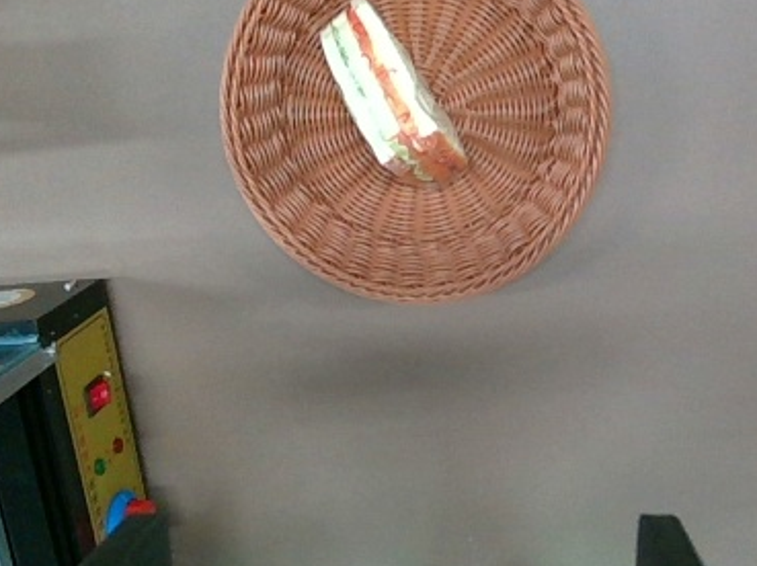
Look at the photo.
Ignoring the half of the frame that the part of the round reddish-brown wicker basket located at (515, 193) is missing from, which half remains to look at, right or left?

Right

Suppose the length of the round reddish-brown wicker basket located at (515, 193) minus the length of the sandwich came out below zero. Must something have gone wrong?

Yes

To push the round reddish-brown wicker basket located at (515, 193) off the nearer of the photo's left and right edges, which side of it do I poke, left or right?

Left

